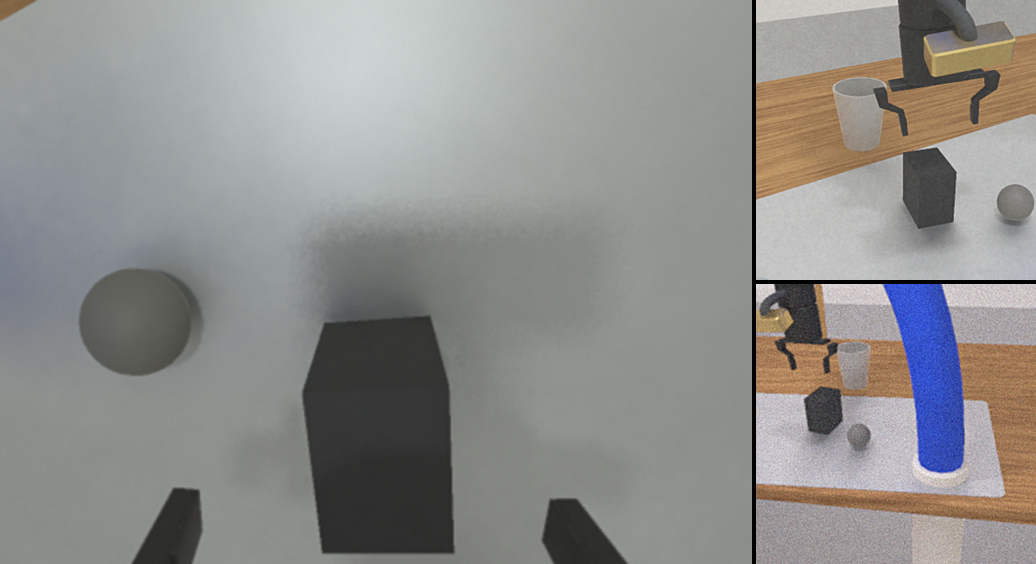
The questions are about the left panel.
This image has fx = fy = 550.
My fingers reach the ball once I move 7.8 cm left, 0.7 cm up and 9.4 cm forward.
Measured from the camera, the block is 17.0 cm away.
